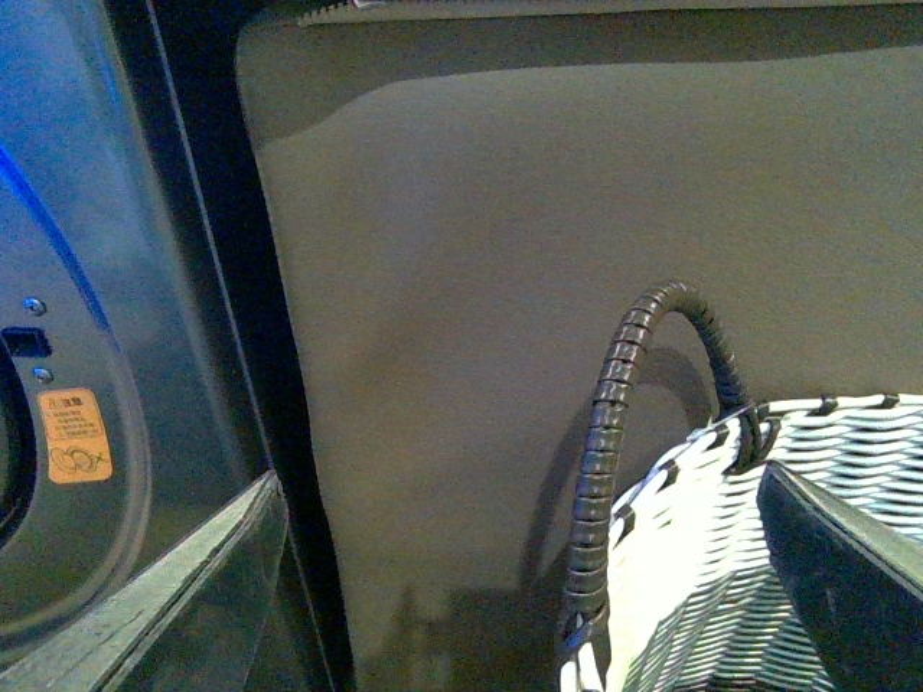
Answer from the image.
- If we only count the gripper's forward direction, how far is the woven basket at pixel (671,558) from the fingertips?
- 10 centimetres forward.
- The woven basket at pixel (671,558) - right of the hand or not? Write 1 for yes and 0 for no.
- 1
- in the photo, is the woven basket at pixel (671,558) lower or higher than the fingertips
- Lower.
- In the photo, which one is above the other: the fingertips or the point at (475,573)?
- The fingertips.
